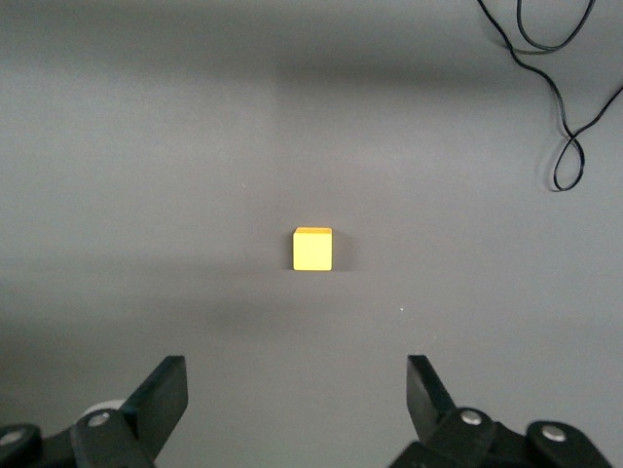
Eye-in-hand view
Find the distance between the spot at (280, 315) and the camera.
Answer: 569 millimetres
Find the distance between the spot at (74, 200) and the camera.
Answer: 548 millimetres
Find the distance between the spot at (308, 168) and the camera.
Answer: 531 millimetres
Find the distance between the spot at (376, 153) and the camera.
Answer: 526 millimetres
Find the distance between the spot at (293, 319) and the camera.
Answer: 569 millimetres
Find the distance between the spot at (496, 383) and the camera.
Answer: 578 millimetres
